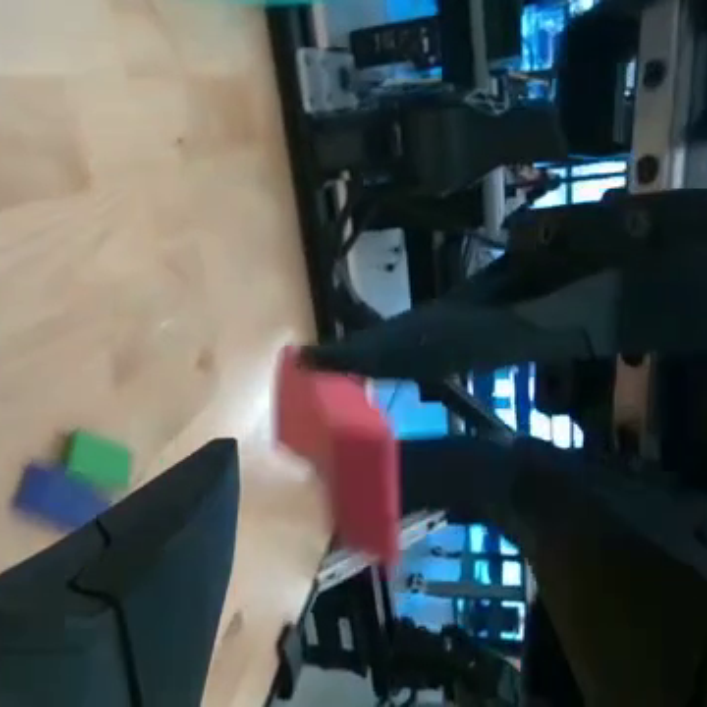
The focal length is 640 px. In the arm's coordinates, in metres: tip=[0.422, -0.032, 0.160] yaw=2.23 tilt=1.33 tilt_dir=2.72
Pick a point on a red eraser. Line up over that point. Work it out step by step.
Red eraser: pixel (330, 425)
Going straight down, the gripper lands at: (369, 470)
Offset right in the image ≈ -0.004 m
Offset up in the image ≈ 0.007 m
Image right, in the arm's axes = (cos(yaw), sin(yaw)) = (cos(2.23), sin(2.23)) = (-0.612, 0.790)
Image up, in the arm's axes = (-sin(yaw), cos(yaw)) = (-0.790, -0.612)
Move = offset right × image right + offset up × image up = -0.004 × (-0.612, 0.790) + 0.007 × (-0.790, -0.612) = (-0.003, -0.007) m
New position = tip + move = (0.422, -0.032) + (-0.003, -0.007) = (0.419, -0.039) m
Distance to move = √((-0.003)² + (-0.007)²) = 0.008 m
Lined up before the move (within 0.02 m)? 0.008 < 0.02, so yes
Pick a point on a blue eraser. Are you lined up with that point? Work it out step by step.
Blue eraser: pixel (55, 497)
Going straight down, the gripper lands at: (369, 470)
Offset right in the image ≈ 0.116 m, ignoring height (the point only appears left of the landing spot because of the viewpoint)
Offset up in the image ≈ -0.018 m
Image right, in the arm's axes = (cos(yaw), sin(yaw)) = (cos(2.23), sin(2.23)) = (-0.612, 0.790)
Image up, in the arm's axes = (-sin(yaw), cos(yaw)) = (-0.790, -0.612)
Move = offset right × image right + offset up × image up = 0.116 × (-0.612, 0.790) + (-0.018) × (-0.790, -0.612) = (-0.057, 0.103) m
New position = tip + move = (0.422, -0.032) + (-0.057, 0.103) = (0.365, 0.071) m
Distance to move = √((-0.057)² + 0.103²) = 0.118 m
Lined up (within 0.02 m)? 0.118 ≥ 0.02, so no
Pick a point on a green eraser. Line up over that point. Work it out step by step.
Green eraser: pixel (101, 460)
Going straight down, the gripper lands at: (369, 470)
Offset right in the image ≈ 0.142 m, ignoring height (the point only appears left of the landing spot because of the viewpoint)
Offset up in the image ≈ -0.003 m
Image right, in the arm's axes = (cos(yaw), sin(yaw)) = (cos(2.23), sin(2.23)) = (-0.612, 0.790)
Image up, in the arm's axes = (-sin(yaw), cos(yaw)) = (-0.790, -0.612)
Move = offset right × image right + offset up × image up = 0.142 × (-0.612, 0.790) + (-0.003) × (-0.790, -0.612) = (-0.085, 0.114) m
New position = tip + move = (0.422, -0.032) + (-0.085, 0.114) = (0.337, 0.082) m
Distance to move = √((-0.085)² + 0.114²) = 0.142 m
Lined up before the move (within 0.02 m)? 0.142 ≥ 0.02, so no
